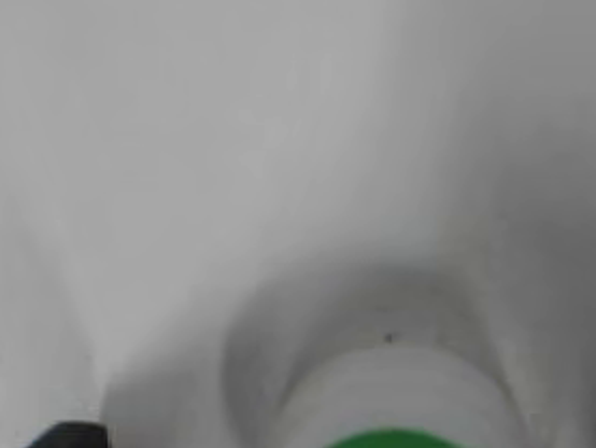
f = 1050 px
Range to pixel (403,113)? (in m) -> Roughly 0.103 m.
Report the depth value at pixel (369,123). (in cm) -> It's 10.4 cm away.
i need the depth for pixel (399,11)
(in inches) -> About 4.0 in.
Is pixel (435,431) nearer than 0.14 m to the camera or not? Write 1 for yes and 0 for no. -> 1
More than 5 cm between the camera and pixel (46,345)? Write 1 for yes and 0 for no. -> 1
